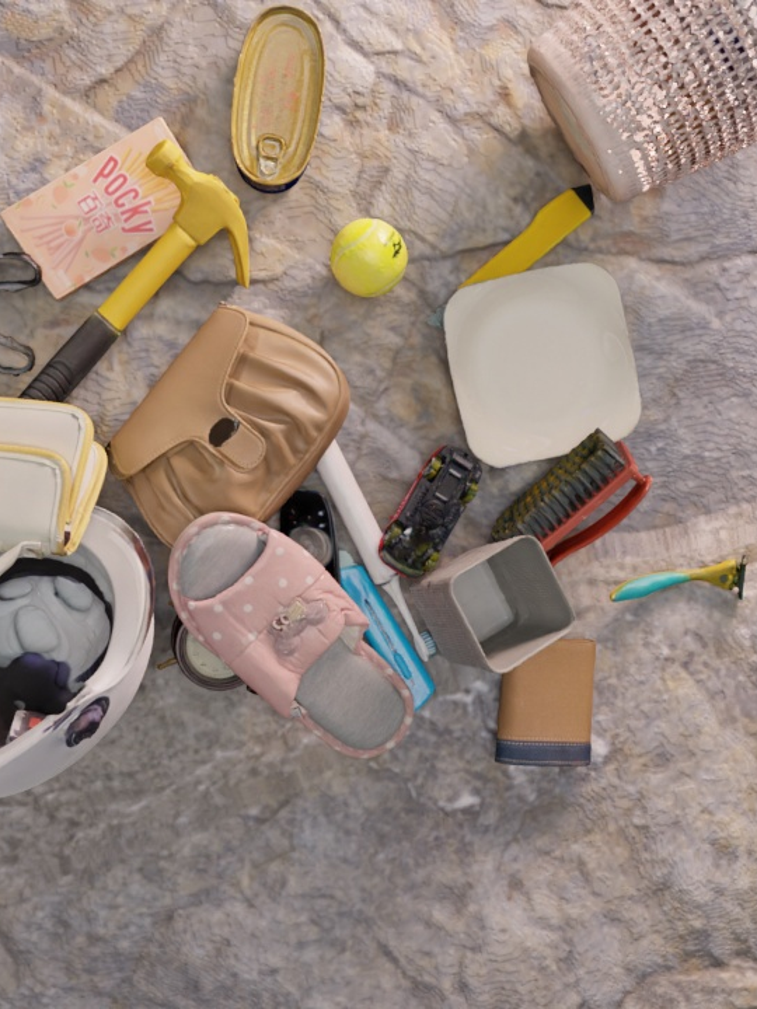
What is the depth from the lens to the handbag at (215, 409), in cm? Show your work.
Edges: (316, 342), (157, 538)
Actual span parallel to the image plane ≈ 20.7 cm
Apparent span = √((316 - 157)² + (538 - 342)²) = 252 px
Focal length ≈ 1290 px
Depth = focal length × actual span / apparent span = 1290 × 20.7 / 252 = 106.0 cm
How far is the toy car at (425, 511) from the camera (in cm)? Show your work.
Edges: (464, 449), (397, 573)
Actual span parallel to the image plane ≈ 12.3 cm
Apparent span = √((464 - 397)² + (573 - 449)²) = 141 px
Depth = focal length × actual span / apparent span = 1290 × 12.3 / 141 = 112.5 cm
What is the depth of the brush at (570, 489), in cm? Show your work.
Edges: (491, 541), (604, 433)
Actual span parallel to the image plane ≈ 13.6 cm
Apparent span = √((604 - 491)² + (541 - 433)²) = 156 px
Depth = focal length × actual span / apparent span = 1290 × 13.6 / 156 = 112.5 cm
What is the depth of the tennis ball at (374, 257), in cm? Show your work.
Edges: (369, 217), (369, 297)
Actual span parallel to the image plane ≈ 6.8 cm
Apparent span = 297 - 217 = 80 px
Depth = focal length × actual span / apparent span = 1290 × 6.8 / 80 = 109.7 cm
